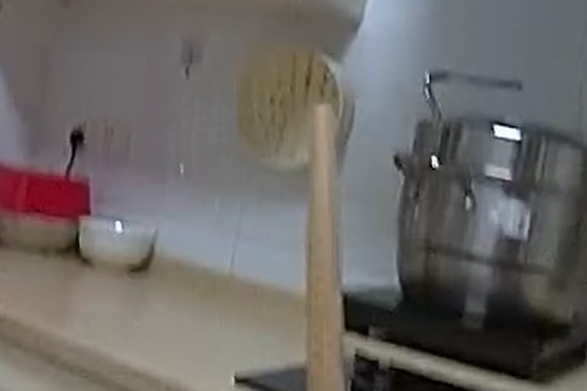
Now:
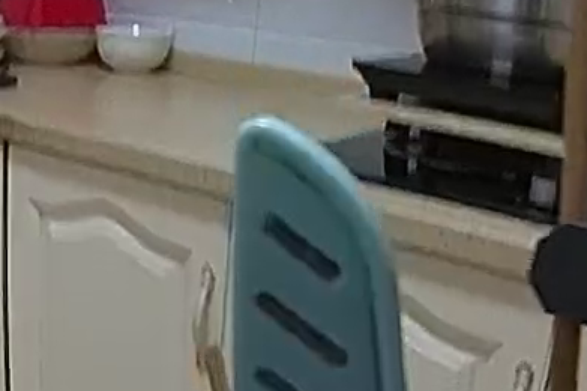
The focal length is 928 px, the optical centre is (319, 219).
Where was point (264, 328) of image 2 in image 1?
moved
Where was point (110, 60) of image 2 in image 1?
[89, 254]
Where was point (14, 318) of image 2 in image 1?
out of view
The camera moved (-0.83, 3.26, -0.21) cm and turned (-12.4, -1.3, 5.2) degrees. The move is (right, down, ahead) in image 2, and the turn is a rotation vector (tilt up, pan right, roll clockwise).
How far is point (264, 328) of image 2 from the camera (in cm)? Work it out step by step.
Match in image 1: it moved, so can't triangulate
Estimated depth ≈ 11.3 cm
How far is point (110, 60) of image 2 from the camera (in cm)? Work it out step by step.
Match in image 1: (89, 254)
Lens distortion: too large to triangulate
Estimated depth ≈ 173.3 cm
